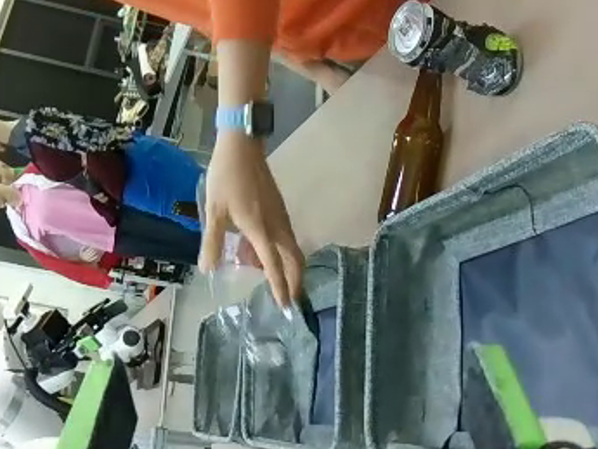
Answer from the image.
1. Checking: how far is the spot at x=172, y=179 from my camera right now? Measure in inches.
Depth: 102.4 in.
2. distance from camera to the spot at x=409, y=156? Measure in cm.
Roughly 65.3 cm.
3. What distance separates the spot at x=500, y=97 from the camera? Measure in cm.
The spot at x=500, y=97 sits about 59.0 cm away.
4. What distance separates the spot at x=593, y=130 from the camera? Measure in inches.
Approximately 14.2 in.
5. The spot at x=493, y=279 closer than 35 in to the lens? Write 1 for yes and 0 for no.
1
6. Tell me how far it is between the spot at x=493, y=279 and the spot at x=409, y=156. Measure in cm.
It comes to 17.7 cm.
